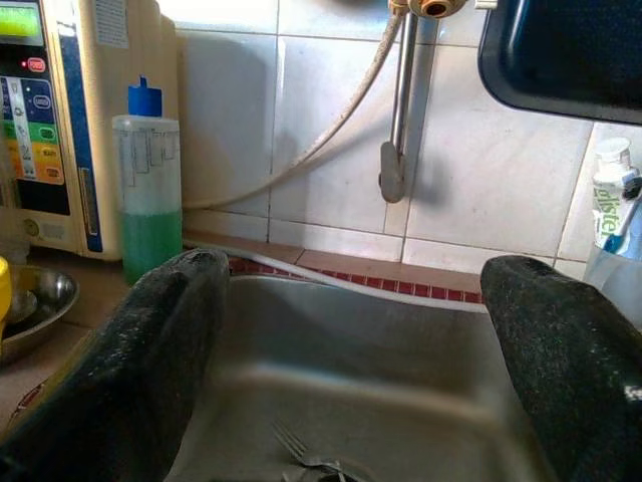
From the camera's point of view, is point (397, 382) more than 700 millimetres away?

No.

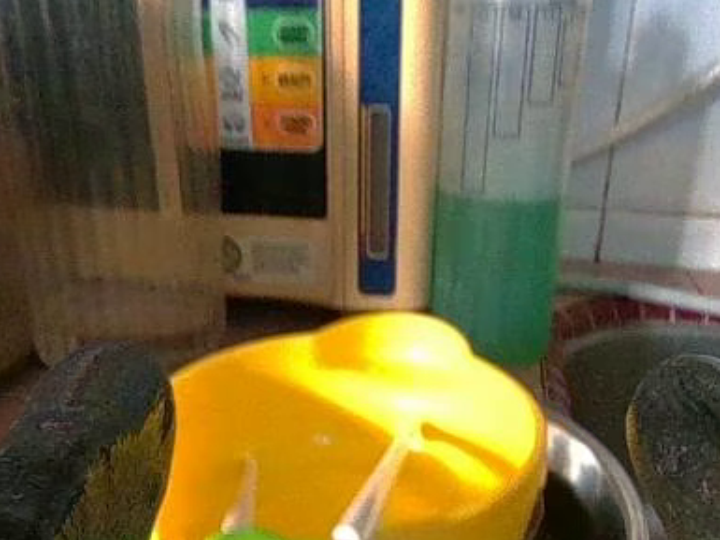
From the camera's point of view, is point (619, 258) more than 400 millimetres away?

Yes.

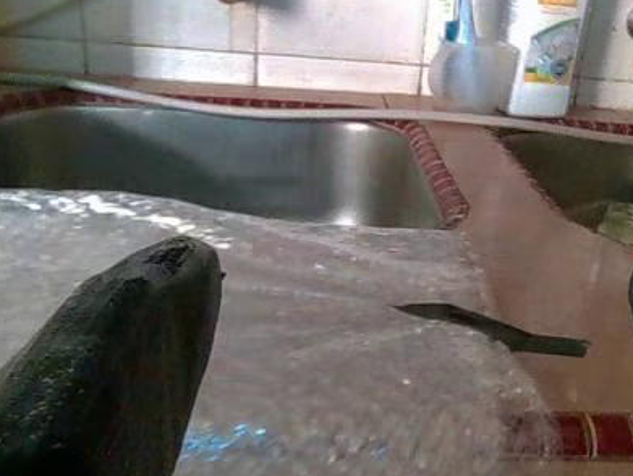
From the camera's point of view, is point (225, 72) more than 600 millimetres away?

Yes.

